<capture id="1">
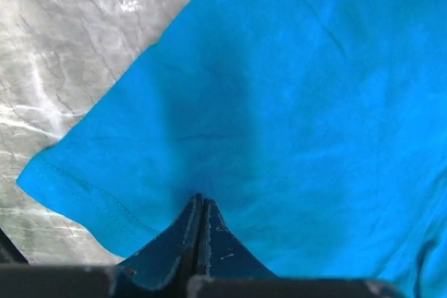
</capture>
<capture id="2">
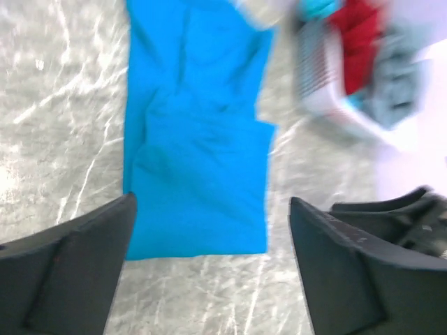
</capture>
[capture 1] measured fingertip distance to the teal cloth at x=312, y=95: 6.1 cm
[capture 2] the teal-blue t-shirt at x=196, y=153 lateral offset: 3.0 cm left
